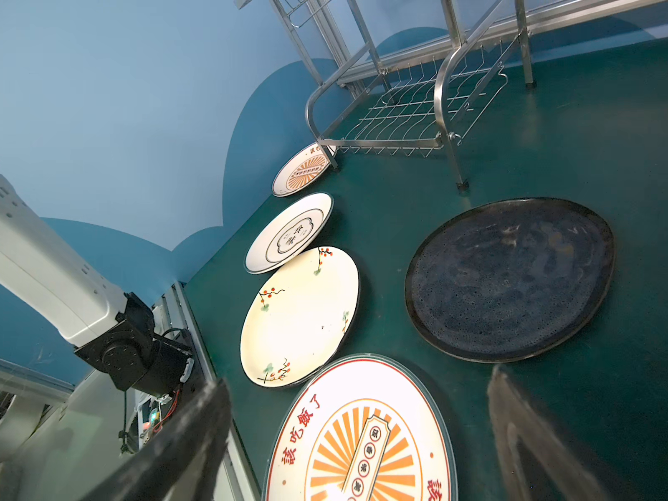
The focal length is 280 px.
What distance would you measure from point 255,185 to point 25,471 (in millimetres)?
673

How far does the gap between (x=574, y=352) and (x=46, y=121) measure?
0.85 meters

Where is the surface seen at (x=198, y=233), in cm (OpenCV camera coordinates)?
(-34.4, -4.5, 74.0)

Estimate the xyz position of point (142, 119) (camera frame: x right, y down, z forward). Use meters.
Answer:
(-0.409, -0.266, 0.611)

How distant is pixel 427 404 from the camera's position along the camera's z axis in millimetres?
243

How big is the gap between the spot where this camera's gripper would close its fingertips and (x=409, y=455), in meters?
0.19

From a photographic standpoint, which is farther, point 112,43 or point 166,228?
point 166,228

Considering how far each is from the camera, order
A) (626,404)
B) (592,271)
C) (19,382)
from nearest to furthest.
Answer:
(626,404) → (592,271) → (19,382)

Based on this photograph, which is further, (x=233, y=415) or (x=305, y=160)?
(x=305, y=160)

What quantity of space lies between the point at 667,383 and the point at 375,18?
0.79 m

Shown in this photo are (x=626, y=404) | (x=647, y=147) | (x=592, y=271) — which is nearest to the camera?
(x=626, y=404)

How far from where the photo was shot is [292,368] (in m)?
0.35

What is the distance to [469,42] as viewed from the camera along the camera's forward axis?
308 mm

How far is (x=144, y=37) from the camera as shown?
573 millimetres

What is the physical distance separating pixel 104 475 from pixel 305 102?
2.688 ft

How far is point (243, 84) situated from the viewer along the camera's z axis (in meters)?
0.69

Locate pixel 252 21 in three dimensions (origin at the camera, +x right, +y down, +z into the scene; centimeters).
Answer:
(-19.8, -52.7, 66.3)

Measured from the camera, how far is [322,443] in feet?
0.94

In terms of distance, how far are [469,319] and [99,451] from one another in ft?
1.94

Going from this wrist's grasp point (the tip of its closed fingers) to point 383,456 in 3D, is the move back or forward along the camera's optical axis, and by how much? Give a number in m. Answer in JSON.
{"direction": "forward", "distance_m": 0.152}

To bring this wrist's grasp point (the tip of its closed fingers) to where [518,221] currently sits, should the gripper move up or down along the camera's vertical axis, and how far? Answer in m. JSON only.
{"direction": "up", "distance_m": 0.074}

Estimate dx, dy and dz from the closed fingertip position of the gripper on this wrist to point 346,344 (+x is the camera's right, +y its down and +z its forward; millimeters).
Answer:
(12, 60, 246)

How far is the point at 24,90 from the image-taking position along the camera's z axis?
0.51 metres

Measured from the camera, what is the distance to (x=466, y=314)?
0.901ft

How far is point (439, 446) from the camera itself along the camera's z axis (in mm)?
222

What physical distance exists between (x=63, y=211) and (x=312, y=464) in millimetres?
663

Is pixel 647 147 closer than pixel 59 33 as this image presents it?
Yes
